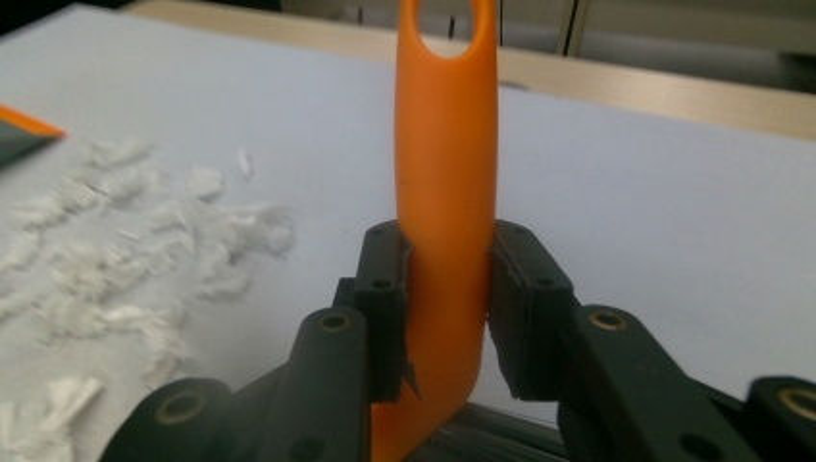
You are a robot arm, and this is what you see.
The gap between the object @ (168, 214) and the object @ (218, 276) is 1.2 inches.
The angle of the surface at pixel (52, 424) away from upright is 82°.
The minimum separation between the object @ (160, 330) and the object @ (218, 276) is 0.4 inches.
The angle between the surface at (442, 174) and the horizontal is 51°.
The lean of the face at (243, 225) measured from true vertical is 89°.
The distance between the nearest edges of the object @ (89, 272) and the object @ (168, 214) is 0.8 inches.
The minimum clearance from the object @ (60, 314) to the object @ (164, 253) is 1.1 inches.
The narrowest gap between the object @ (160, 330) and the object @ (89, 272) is 0.5 inches.
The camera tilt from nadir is 42°.
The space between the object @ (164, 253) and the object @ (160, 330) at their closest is 0.9 inches.
